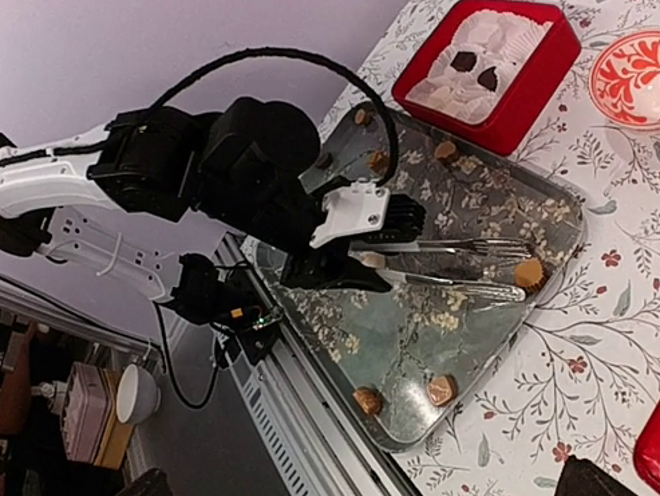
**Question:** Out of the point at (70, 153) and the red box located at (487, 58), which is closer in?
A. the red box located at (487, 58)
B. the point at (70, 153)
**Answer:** B.

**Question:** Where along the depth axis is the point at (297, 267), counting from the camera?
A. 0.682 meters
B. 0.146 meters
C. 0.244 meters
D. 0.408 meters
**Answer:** D.

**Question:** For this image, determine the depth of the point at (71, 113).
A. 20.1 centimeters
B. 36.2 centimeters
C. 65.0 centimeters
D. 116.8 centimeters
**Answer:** C.

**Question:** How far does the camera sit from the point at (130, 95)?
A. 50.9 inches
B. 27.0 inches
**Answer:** B.

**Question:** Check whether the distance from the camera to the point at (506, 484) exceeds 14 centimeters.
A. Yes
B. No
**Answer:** A.

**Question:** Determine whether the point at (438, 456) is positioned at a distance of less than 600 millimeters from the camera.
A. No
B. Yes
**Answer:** B.

